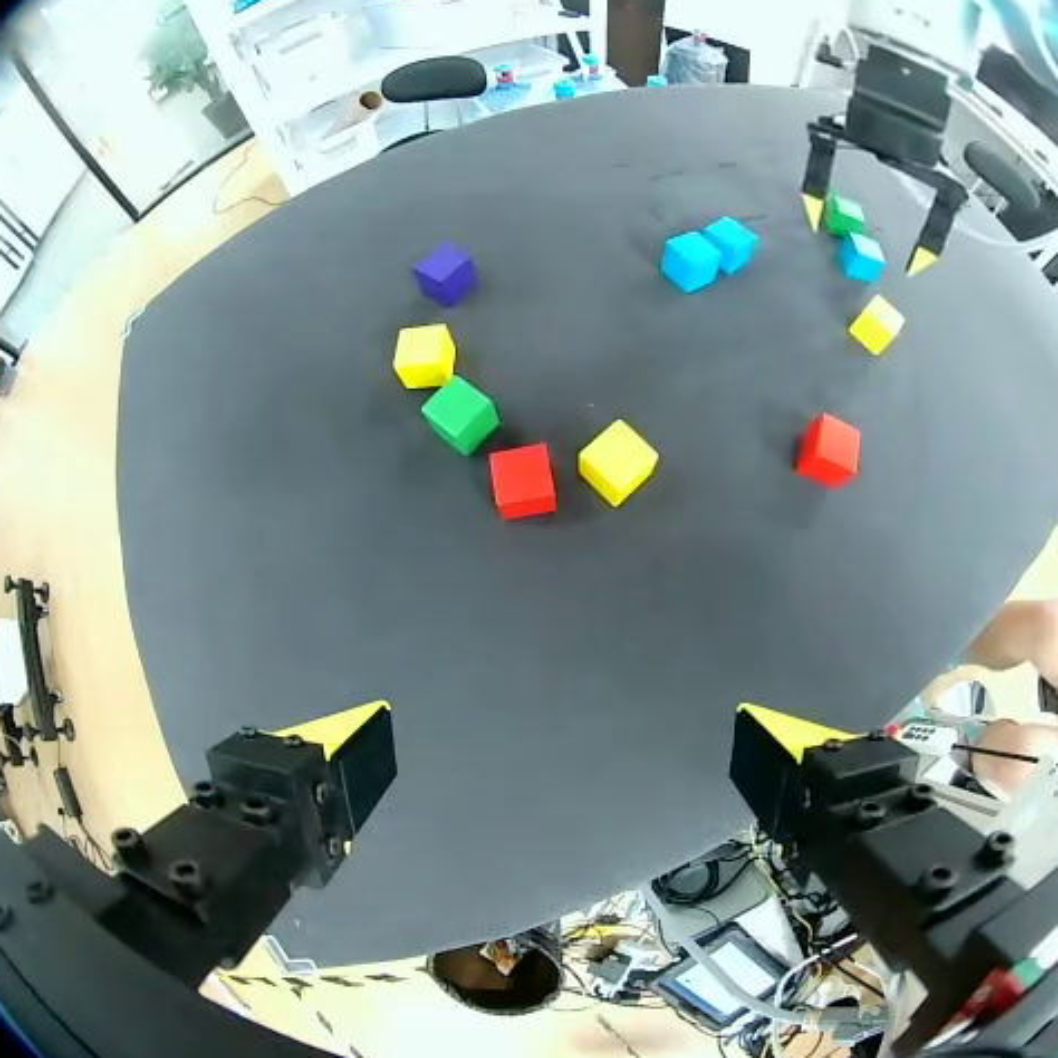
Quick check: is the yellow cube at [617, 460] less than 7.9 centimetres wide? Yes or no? Yes.
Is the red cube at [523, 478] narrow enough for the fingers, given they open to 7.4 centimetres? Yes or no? Yes.
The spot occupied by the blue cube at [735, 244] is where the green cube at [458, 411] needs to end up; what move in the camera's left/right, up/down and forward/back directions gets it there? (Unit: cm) Right by 18.4 centimetres / up by 14.5 centimetres / forward by 2.8 centimetres.
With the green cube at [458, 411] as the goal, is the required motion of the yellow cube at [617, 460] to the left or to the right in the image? Left.
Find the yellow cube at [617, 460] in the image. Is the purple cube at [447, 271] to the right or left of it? Left.
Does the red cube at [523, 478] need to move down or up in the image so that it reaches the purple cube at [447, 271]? Up.
